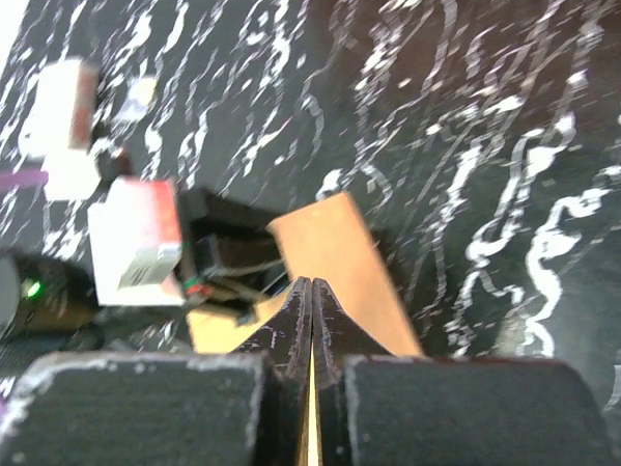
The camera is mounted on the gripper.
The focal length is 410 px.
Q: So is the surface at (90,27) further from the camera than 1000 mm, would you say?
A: No
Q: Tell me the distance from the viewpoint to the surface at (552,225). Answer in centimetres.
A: Approximately 27.5 cm
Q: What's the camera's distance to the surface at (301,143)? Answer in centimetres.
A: Approximately 36.4 cm
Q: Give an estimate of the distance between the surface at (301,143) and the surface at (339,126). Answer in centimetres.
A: Approximately 3.8 cm
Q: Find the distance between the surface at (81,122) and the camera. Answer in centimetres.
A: Approximately 46.5 cm
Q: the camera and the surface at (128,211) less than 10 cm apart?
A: No
